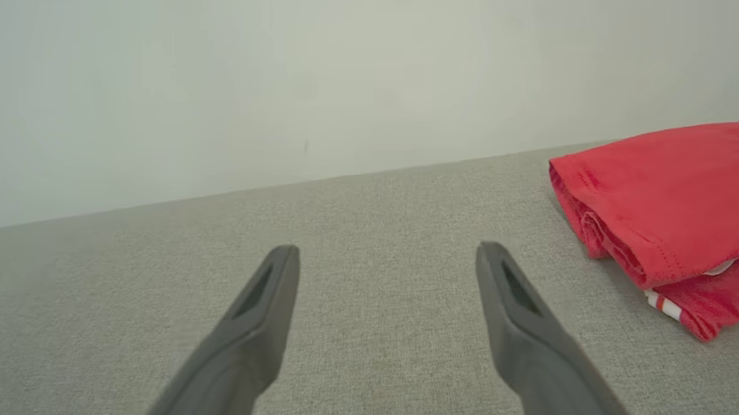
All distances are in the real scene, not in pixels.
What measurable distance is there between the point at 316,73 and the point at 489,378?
50.7cm

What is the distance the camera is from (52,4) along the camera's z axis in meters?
0.610

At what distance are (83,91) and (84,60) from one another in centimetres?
4.4

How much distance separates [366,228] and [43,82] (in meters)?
0.563

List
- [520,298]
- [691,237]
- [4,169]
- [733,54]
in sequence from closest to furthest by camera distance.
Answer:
[520,298]
[691,237]
[733,54]
[4,169]

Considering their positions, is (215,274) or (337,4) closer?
(215,274)

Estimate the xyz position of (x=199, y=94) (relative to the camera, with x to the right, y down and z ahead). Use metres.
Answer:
(-0.235, -0.156, 0.646)

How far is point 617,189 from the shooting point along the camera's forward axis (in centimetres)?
28.7

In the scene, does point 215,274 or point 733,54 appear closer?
point 215,274

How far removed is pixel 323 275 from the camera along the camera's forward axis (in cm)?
31.4

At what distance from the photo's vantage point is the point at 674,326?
22.2 cm

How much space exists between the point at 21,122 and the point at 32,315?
0.472 metres

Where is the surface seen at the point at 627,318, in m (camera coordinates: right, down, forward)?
(0.144, 0.062, 0.233)

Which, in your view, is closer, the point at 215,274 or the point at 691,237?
the point at 691,237

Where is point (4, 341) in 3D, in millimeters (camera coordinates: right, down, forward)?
(-254, 93, 311)

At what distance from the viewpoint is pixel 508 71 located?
606 mm

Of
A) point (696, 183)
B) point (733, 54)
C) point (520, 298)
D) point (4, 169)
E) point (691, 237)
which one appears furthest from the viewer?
point (4, 169)

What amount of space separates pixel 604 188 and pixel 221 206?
360 millimetres

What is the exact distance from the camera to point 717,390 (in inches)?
7.37

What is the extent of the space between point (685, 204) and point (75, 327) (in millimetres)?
401

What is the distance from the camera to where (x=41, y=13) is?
61.5cm

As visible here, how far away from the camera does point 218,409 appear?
0.068 meters

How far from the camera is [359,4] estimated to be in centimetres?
58.7
